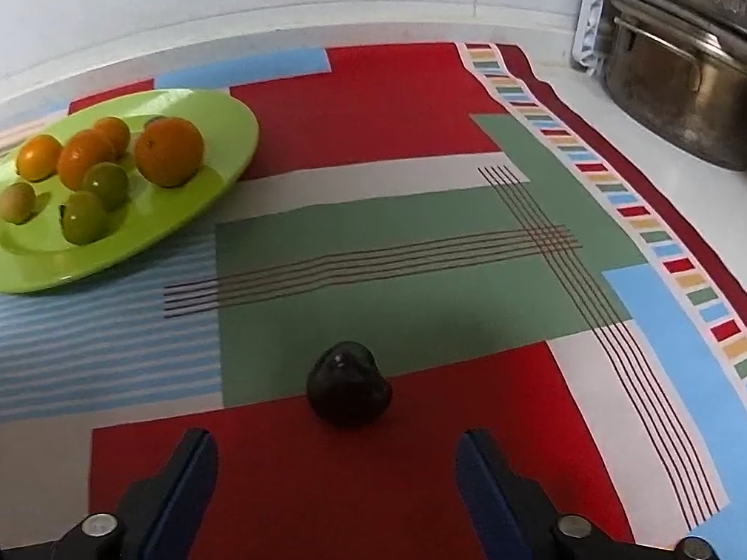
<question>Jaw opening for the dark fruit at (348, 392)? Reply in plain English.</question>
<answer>2.6 centimeters, roughly.</answer>
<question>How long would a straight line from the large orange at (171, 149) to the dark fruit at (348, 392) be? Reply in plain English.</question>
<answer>Just about 16.7 centimeters.</answer>
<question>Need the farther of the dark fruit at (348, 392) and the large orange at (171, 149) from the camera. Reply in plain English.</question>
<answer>It would be the large orange.</answer>
